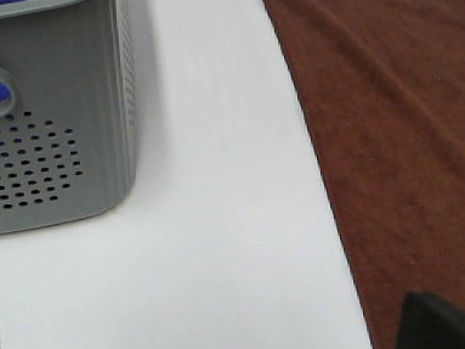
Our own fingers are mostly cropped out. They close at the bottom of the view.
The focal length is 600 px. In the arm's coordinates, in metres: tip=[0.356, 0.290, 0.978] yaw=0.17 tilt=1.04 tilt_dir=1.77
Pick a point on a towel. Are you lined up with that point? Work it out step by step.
Towel: pixel (442, 122)
Going straight down, the gripper lands: below the picture
Error right in the picture ≈ 0.204 m
Error up in the picture ≈ 0.309 m
Picture right, in the arm's axes = (cos(yaw), sin(yaw)) = (cos(0.17), sin(0.17)) = (0.986, 0.169)
Picture up, in the arm's axes = (-sin(yaw), cos(yaw)) = (-0.169, 0.986)
Move = error right * picture right + error up * picture up = 0.204 * (0.986, 0.169) + 0.309 * (-0.169, 0.986) = (0.149, 0.339) m
New position = tip + move = (0.356, 0.290) + (0.149, 0.339) = (0.505, 0.629) m
Distance to move = sqrt(0.149^2 + 0.339^2) = 0.370 m
Lined up (within 0.02 m)? 0.370 >= 0.02, so no
